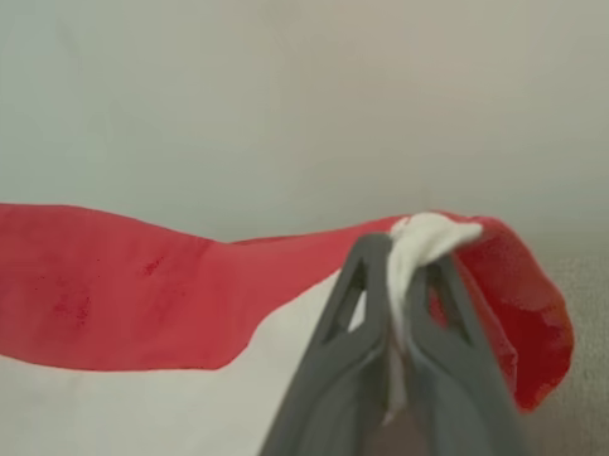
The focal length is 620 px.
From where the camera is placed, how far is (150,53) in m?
0.527

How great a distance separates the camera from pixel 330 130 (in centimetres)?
49.6

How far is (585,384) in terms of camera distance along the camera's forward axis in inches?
8.20

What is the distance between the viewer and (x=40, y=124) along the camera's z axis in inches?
24.78

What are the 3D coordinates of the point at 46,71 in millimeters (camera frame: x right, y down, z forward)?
(-222, -137, 586)

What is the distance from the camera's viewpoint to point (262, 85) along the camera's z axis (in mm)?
499

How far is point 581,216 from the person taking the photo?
44.1cm

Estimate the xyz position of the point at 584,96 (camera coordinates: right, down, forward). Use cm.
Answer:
(18.8, -9.0, 39.3)

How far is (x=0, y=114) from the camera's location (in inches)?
25.36

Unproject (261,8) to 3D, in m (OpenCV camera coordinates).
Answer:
(-0.030, -0.160, 0.461)

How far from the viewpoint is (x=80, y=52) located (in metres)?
0.556

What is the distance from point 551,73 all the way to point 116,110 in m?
0.375

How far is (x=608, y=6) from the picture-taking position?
1.170 feet
